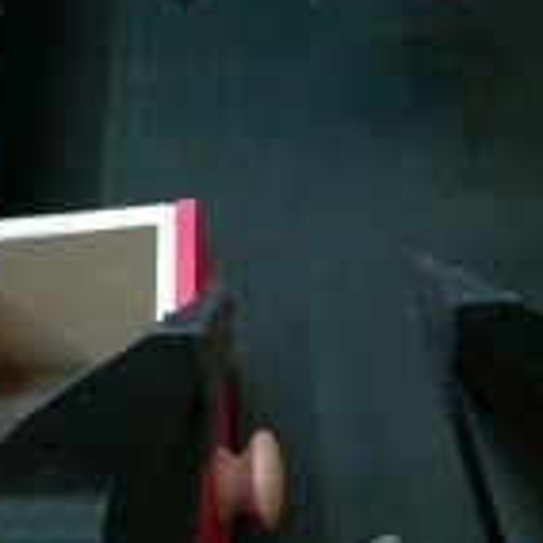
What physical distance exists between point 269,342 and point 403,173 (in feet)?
0.265

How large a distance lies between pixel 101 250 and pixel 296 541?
3.93 inches

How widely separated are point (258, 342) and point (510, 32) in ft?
0.547

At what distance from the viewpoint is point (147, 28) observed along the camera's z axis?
305mm

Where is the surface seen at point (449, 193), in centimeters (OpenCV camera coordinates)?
(7.6, -2.5, 25.2)

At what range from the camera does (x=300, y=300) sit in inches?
9.57

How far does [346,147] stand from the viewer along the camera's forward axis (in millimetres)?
266

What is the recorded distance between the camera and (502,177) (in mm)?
251

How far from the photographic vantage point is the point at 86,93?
0.294 metres

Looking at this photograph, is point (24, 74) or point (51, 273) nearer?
point (51, 273)

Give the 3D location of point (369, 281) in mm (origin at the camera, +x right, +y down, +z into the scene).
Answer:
(40, 3, 243)

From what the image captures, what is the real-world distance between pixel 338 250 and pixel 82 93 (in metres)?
0.141

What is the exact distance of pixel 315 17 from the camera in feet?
0.968

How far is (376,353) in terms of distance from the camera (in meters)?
0.232

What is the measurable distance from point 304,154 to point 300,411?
0.088m

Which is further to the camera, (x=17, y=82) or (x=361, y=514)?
(x=17, y=82)

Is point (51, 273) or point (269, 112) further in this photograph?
point (269, 112)

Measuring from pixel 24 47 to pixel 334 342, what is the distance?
0.654ft

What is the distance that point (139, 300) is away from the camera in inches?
7.74

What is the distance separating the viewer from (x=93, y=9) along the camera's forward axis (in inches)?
12.36

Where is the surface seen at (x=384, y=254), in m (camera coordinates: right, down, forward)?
(0.047, -0.006, 0.246)
